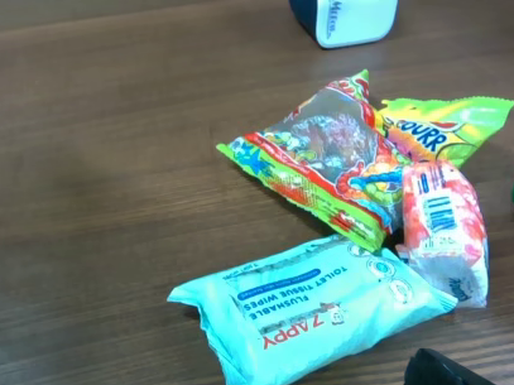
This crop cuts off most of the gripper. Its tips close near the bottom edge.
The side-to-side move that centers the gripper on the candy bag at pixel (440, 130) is 17.1 centimetres right.
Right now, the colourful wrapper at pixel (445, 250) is 17.5 centimetres from the gripper tips.
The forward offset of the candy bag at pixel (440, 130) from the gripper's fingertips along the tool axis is 21.6 centimetres.
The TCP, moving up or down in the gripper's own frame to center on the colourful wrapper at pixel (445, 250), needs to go 3.1 centimetres down.
